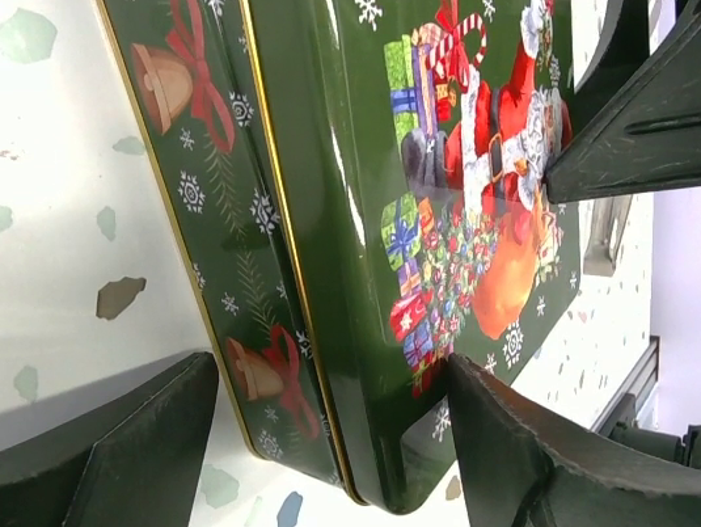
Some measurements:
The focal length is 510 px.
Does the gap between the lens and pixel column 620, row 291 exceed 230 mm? Yep.
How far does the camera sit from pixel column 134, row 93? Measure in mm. 130
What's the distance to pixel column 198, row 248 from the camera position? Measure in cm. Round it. 14
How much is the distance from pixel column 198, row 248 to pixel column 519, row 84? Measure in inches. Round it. 5
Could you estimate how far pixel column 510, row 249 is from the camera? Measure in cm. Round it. 18
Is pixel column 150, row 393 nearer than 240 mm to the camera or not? Yep.
